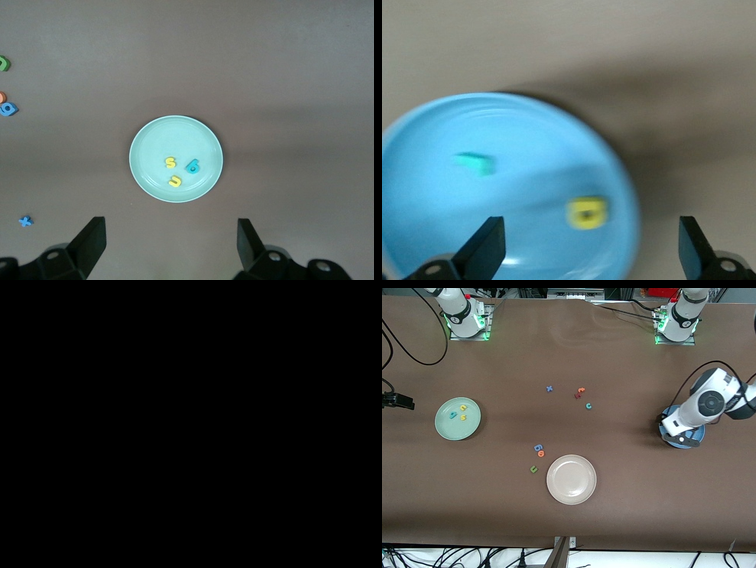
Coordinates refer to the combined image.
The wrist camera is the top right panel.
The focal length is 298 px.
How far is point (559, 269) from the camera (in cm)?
24.5
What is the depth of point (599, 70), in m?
0.21
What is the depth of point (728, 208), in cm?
23.3
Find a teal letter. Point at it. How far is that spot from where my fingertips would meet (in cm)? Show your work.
Where the fingertips would meet: at (592, 222), depth ~ 16.4 cm
Teal letter: at (476, 162), depth ~ 22.3 cm
Ahead = object depth - fingertip depth = 22.3 - 16.4 = 5.9 cm
Right of the fingertips ~ -9.2 cm
Down from the fingertips ~ -2.3 cm
Straight-line distance = sqrt(ahead**2 + right**2 + down**2) = sqrt(5.9**2 + (-9.2)**2 + (-2.3)**2) = 11.2 cm
